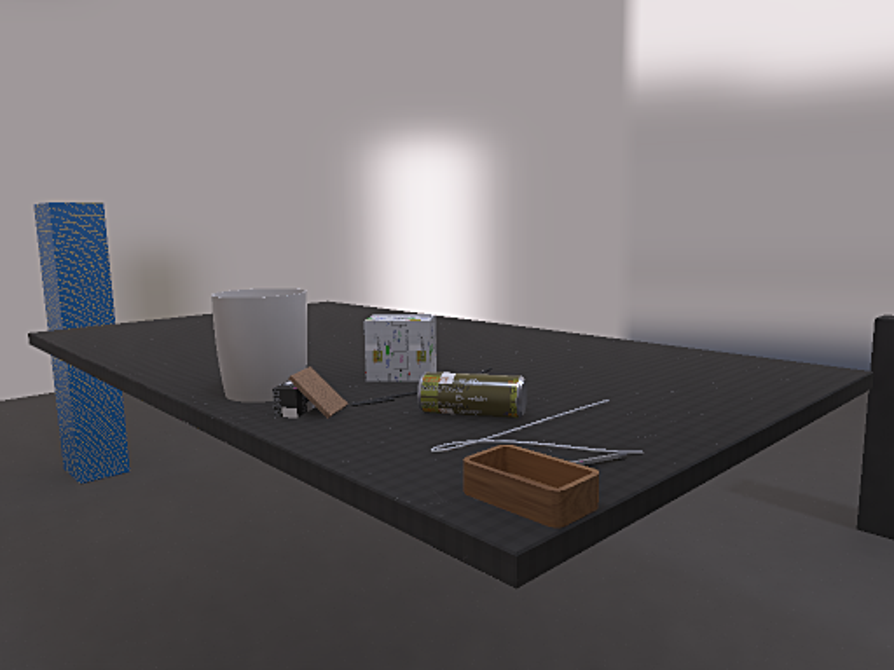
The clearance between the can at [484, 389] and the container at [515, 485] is 17.6 cm.
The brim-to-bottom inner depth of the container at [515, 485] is 2.6 cm.
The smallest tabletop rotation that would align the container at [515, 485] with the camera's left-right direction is 46°.
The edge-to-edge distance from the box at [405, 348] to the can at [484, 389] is 14.4 cm.
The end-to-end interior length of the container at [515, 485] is 10.2 cm.
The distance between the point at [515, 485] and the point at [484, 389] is 27.9 cm.
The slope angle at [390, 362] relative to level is 90°.
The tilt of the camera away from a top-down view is 81°.
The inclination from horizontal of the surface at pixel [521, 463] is 90°.
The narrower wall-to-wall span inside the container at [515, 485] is 5.4 cm.
